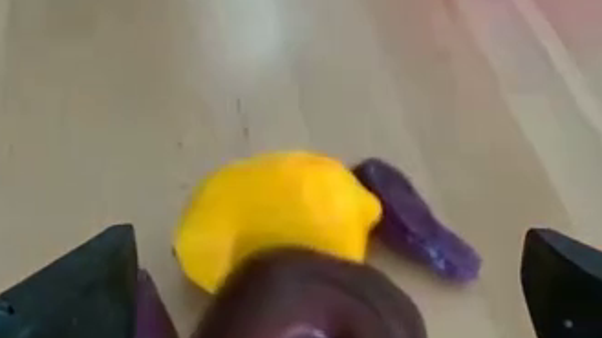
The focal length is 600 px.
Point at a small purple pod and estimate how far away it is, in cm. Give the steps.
Location: (412, 231)
Opposite edges: (356, 169), (461, 283)
Size in the image = √((461 − 356)² + (283 − 169)²) = 155 px
True size ≈ 5.7 cm
Distance = focal length × true size / size in the image = 600 × 5.7 / 155 = 22.1 cm
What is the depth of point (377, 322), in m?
0.138
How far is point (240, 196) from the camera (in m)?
0.192
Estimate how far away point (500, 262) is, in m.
0.227
